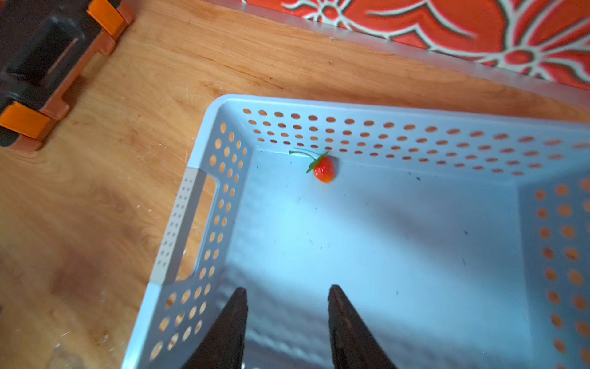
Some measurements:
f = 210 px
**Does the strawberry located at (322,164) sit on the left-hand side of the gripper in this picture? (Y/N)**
N.

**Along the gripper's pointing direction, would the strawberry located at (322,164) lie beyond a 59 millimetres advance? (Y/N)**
Y.

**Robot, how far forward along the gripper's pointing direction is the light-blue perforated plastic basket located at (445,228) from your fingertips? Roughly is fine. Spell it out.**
Ninety-five millimetres.

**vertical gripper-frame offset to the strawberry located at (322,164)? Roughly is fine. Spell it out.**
Up: six millimetres.

